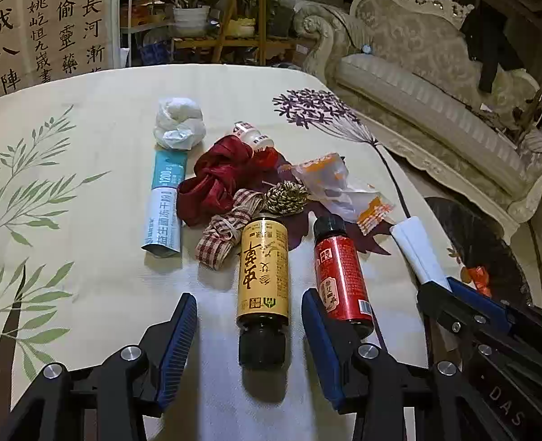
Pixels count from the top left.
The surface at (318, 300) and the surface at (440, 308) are 7.3 cm apart.
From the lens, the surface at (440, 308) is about 12.1 cm away.
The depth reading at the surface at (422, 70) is 150.8 cm.
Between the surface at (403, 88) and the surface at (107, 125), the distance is 143.1 cm.
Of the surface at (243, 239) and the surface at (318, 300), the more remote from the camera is the surface at (243, 239).
